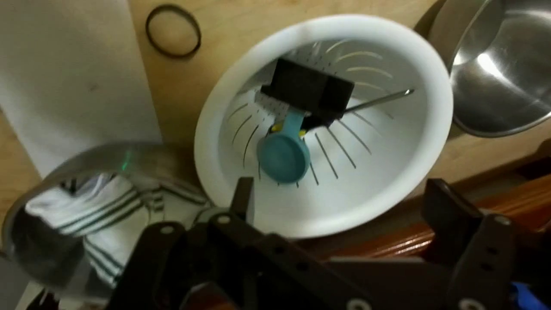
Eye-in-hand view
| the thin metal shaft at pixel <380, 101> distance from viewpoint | 14.1 in |
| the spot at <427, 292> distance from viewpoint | 3.3 in |
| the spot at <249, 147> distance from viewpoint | 17.4 in |
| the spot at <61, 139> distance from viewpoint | 16.6 in |
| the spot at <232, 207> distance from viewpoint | 5.0 in |
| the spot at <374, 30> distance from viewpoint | 10.3 in |
